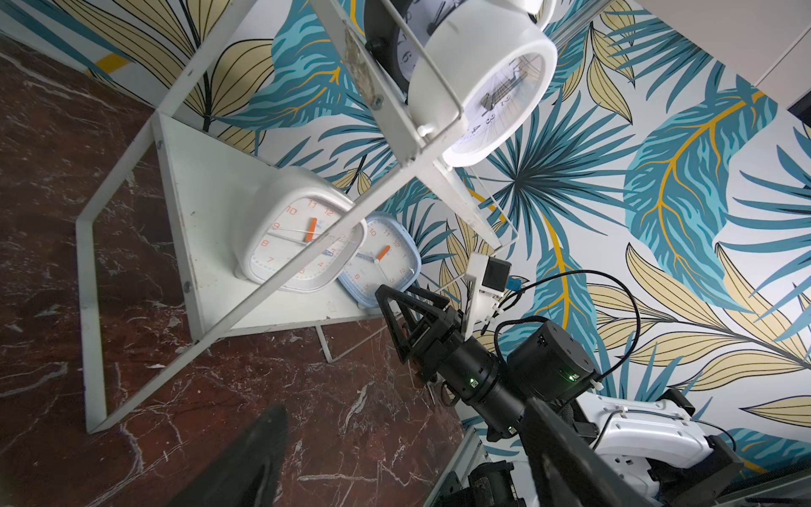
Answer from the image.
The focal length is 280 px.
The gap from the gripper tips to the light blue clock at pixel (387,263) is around 10 inches.
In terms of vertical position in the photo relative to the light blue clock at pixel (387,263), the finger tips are further down.
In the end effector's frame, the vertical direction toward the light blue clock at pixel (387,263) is down.
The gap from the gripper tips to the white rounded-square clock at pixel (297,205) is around 6 inches.
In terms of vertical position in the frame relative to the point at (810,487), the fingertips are further up.
